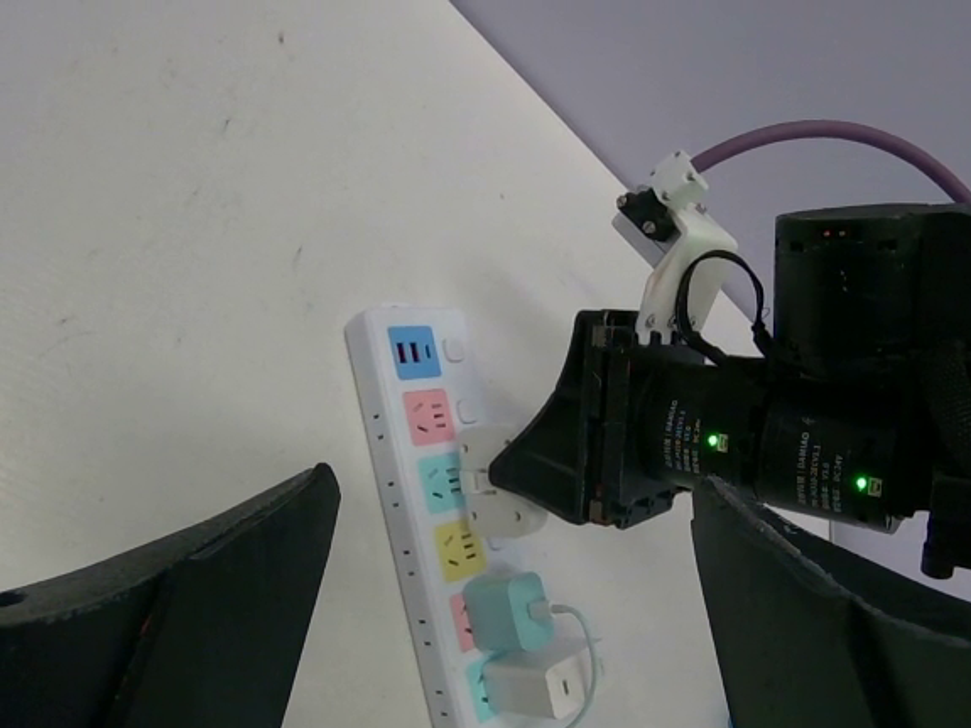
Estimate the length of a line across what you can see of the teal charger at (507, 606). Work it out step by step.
Actual size ~ 4.1 cm
Opposite edges: (505, 576), (511, 650)
Apparent size = sqrt((511 - 505)**2 + (650 - 576)**2) = 74 px
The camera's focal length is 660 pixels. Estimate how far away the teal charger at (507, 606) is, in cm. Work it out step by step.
Distance = focal length * actual size / apparent size = 660 * 4.1 / 74 = 36.6 cm
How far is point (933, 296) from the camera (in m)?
0.214
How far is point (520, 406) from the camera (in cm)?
51.4
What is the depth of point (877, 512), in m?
0.234
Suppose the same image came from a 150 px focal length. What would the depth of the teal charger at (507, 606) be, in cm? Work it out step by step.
Distance = focal length * actual size / apparent size = 150 * 4.1 / 74 = 8.3 cm
